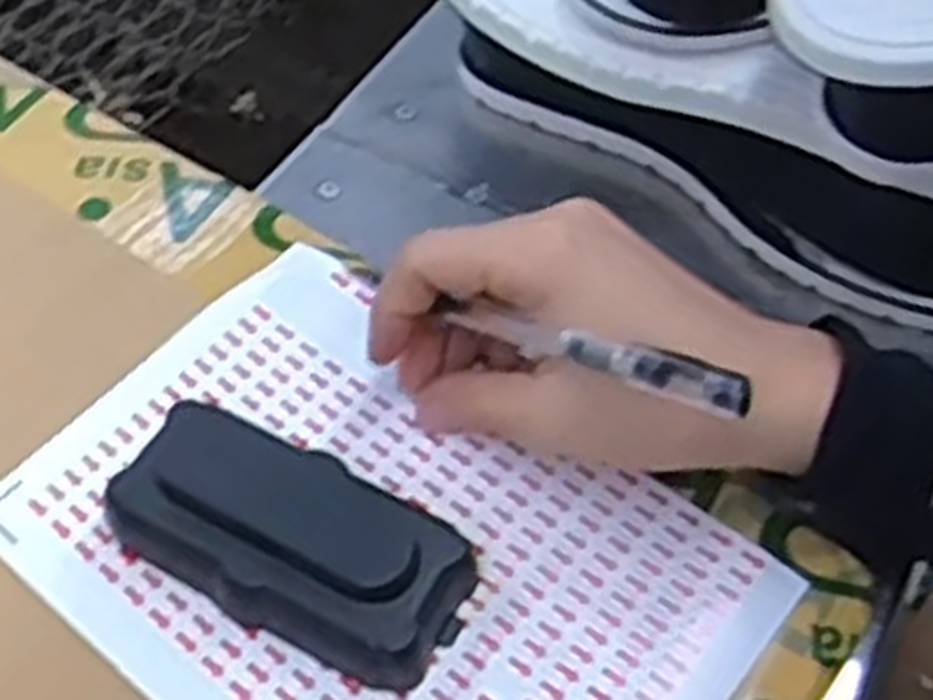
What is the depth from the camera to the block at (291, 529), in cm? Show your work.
Edges: (136, 455), (451, 638)
Physical size across the view: about 10.6 cm
Apparent size = sqrt((451 - 136)^2 + (638 - 455)^2) = 364 px
Focal length: about 1320 px
Distance from the camera = focal length * physical size / apparent size = 1320 * 10.6 / 364 = 38.4 cm
